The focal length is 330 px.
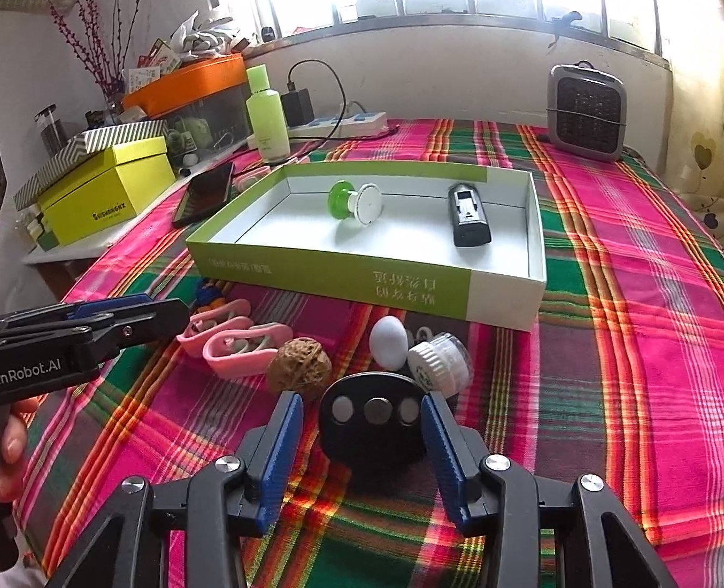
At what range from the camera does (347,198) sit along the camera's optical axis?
0.837ft

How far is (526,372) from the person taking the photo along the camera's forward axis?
143 millimetres

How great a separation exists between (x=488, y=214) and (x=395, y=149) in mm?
214

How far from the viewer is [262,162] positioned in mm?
468

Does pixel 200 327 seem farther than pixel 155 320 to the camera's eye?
Yes

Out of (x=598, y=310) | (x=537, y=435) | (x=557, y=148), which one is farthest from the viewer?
(x=557, y=148)

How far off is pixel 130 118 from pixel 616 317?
0.84 meters

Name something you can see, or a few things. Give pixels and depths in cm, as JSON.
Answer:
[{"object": "white-capped jar", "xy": [439, 363], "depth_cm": 12.7}, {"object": "round black disc", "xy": [372, 425], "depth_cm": 11.5}, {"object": "white ball", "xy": [389, 342], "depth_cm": 14.6}]

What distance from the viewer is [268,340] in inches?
6.52

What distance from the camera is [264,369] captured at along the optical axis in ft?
0.51

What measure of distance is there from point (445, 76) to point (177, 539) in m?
0.74

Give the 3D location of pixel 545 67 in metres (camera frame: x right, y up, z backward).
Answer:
(0.353, 0.448, -0.449)

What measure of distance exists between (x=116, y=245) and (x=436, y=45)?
65.3 cm

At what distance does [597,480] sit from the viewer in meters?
0.06

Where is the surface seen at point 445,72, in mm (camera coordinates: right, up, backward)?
(164, 444, -530)

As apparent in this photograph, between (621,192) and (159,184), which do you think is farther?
(159,184)

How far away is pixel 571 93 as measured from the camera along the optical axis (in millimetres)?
309

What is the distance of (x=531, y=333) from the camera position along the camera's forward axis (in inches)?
6.25
